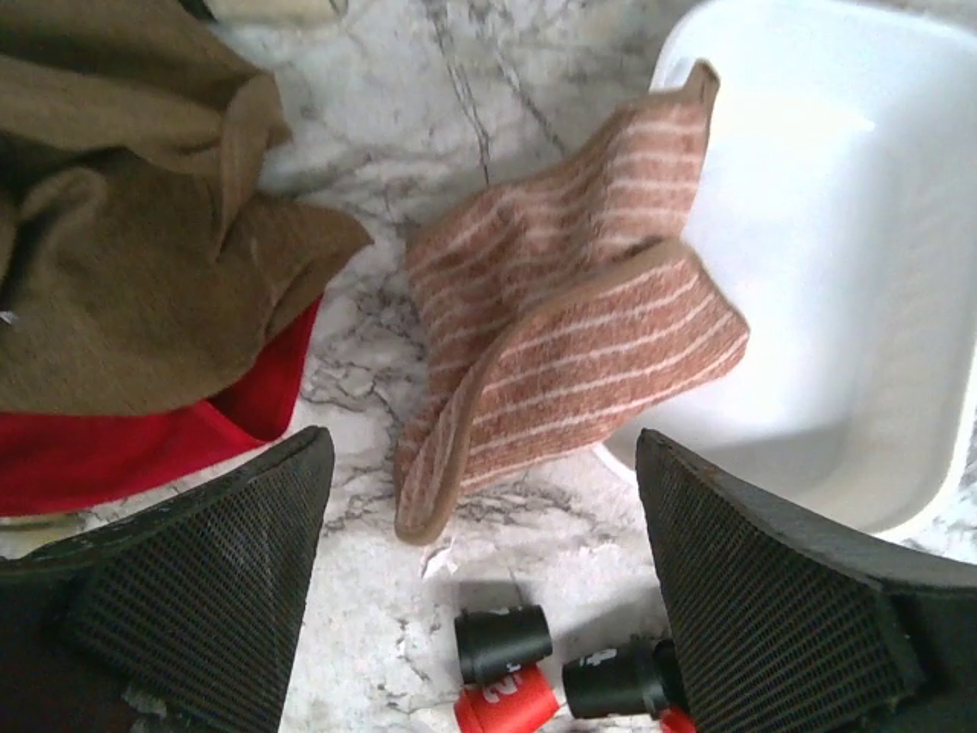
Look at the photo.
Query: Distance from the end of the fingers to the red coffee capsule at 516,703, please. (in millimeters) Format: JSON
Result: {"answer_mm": 181}
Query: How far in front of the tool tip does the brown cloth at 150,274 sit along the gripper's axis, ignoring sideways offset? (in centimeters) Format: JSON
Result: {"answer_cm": 15.2}
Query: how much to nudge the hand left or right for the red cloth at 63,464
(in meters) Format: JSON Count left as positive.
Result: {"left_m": 0.214}
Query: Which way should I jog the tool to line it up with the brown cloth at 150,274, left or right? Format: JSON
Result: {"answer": "left"}
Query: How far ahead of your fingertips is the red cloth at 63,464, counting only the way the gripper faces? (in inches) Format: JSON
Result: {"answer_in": 3.0}
